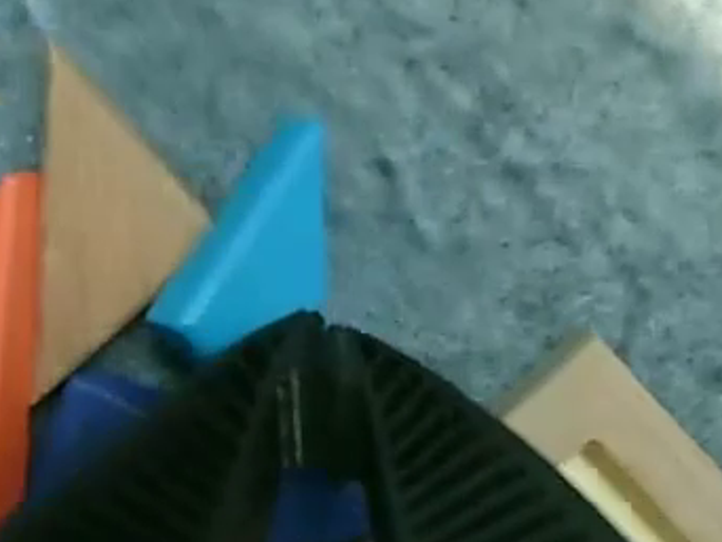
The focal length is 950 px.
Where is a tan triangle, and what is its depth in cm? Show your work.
Location: (110, 216)
Edge pixels: (41, 223), (201, 229)
Apparent size = √((201 - 41)² + (229 - 223)²) = 160 px
Actual size ≈ 2.1 cm
Distance = focal length × actual size / apparent size = 950 × 2.1 / 160 = 12.5 cm
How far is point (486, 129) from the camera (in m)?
0.13
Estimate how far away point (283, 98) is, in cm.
13.2
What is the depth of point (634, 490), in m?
0.13
